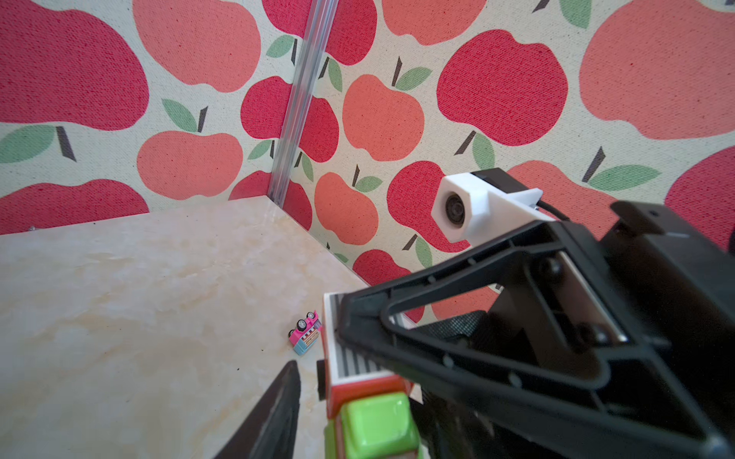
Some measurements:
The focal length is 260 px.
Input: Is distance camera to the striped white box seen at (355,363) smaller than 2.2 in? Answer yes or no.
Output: no
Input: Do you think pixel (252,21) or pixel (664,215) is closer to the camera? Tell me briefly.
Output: Pixel (664,215).
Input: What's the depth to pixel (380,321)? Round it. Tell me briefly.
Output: Pixel (380,321) sits about 3 in away.
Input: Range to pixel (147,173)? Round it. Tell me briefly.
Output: That's 17 in.
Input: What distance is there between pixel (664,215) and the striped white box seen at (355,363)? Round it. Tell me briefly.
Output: approx 4 in
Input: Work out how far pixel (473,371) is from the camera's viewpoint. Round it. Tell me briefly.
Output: About 3 in from the camera.
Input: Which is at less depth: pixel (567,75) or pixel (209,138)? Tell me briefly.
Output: Pixel (567,75), by the look of it.
